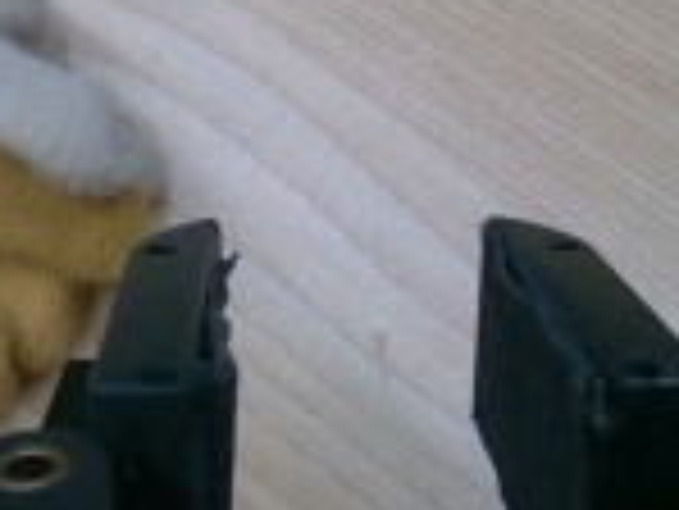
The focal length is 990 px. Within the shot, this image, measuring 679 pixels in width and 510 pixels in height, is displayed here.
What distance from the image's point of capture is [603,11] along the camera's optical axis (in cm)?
20.7

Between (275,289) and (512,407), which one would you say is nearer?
(512,407)

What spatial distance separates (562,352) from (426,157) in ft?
0.374

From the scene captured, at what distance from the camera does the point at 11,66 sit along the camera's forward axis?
0.159 metres

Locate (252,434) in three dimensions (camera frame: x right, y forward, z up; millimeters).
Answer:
(-14, 163, -30)

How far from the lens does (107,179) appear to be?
0.165m

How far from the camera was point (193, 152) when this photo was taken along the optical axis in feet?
0.616

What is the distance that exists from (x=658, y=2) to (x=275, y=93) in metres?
0.082

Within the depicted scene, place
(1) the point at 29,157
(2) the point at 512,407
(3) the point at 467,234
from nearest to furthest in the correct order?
(2) the point at 512,407
(1) the point at 29,157
(3) the point at 467,234

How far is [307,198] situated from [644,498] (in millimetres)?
117

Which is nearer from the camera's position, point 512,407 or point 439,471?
point 512,407

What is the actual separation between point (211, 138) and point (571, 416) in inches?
4.93

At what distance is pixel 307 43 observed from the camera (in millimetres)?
201

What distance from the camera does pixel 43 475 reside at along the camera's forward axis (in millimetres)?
69

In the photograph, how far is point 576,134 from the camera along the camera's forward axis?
19.3cm

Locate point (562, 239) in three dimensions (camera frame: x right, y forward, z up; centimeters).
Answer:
(2.1, 9.6, 0.2)

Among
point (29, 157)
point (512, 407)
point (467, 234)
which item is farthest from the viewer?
point (467, 234)

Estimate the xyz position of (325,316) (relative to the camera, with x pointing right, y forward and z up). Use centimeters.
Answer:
(-0.3, 17.3, -1.1)

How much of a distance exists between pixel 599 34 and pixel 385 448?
0.098 meters

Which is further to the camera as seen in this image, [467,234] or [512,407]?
[467,234]

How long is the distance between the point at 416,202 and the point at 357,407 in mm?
41

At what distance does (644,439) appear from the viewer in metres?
0.073

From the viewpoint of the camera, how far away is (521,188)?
0.187 m
